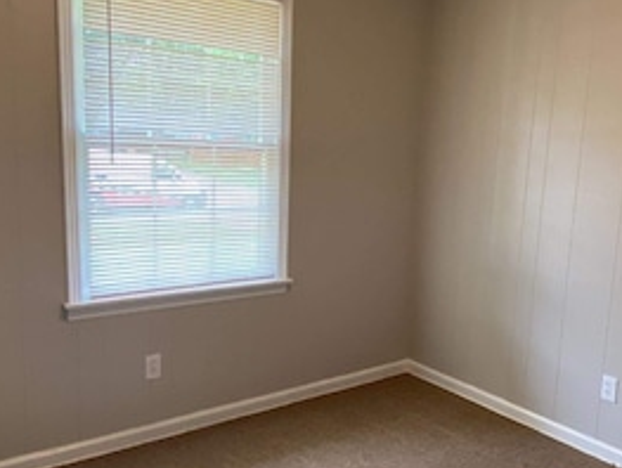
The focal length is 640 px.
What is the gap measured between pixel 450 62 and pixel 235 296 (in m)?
1.73

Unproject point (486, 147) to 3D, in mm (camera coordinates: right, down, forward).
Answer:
(939, -452, 3303)

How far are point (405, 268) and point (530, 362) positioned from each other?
3.12 ft

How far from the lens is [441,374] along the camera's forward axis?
12.1ft

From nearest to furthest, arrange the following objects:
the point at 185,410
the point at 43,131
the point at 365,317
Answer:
1. the point at 43,131
2. the point at 185,410
3. the point at 365,317

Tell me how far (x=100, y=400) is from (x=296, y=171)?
54.8 inches

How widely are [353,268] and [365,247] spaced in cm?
14

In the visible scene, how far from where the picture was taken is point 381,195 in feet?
11.8

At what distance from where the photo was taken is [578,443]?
9.55 feet

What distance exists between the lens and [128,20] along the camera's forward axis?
2.68 m

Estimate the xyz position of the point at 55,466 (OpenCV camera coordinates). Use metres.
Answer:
(-1.04, 0.97, 2.73)

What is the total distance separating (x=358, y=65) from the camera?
337cm

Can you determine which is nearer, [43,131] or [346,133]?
[43,131]

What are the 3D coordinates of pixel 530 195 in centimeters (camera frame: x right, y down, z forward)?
(110, -19, 307)

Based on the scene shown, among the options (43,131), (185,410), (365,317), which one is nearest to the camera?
(43,131)

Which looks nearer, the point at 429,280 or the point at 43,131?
the point at 43,131

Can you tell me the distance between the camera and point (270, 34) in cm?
307

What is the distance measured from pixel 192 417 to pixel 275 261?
2.78ft

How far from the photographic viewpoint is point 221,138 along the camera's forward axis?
299 centimetres

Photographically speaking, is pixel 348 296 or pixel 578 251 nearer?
pixel 578 251

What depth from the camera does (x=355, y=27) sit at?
3.33 metres

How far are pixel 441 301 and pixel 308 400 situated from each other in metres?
0.95

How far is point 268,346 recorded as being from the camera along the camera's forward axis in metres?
3.29
